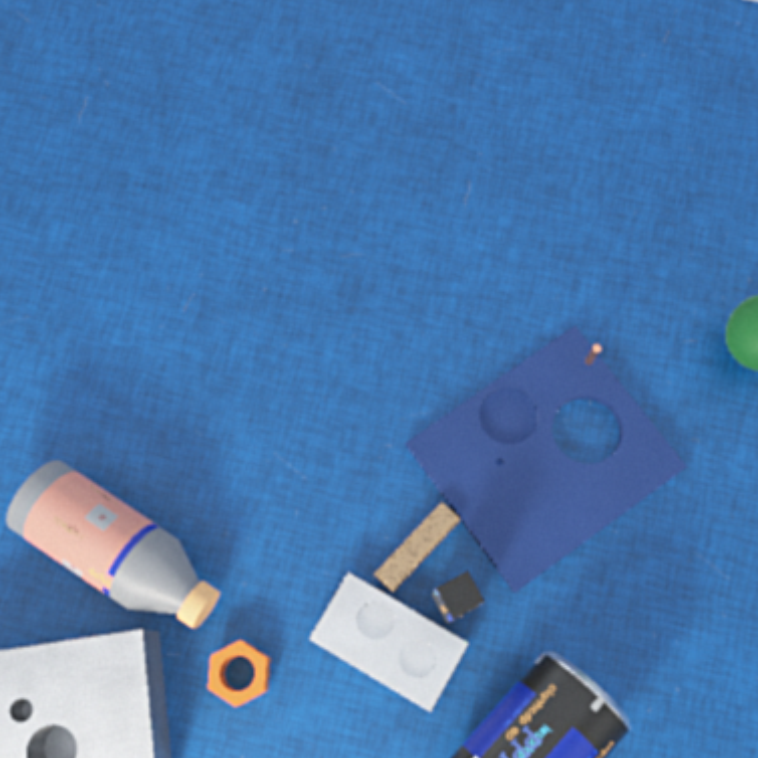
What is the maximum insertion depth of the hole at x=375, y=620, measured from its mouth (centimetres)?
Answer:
0.6 centimeters
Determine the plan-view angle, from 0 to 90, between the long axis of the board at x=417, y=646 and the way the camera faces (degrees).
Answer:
56°
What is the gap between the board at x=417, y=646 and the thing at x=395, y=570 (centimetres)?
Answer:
0.5 centimeters
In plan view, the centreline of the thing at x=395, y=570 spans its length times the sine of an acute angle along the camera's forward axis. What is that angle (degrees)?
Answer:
46°
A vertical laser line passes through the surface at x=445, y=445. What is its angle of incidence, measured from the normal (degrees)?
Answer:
0°
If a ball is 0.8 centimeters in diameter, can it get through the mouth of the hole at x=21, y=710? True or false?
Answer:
True
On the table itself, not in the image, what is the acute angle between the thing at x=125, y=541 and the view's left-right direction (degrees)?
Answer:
33°
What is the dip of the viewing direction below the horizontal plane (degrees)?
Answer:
73°
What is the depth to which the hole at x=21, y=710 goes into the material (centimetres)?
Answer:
2.2 centimeters
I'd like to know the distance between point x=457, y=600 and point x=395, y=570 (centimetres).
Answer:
6.6 centimeters
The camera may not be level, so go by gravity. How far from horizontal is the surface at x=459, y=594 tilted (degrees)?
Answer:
0°
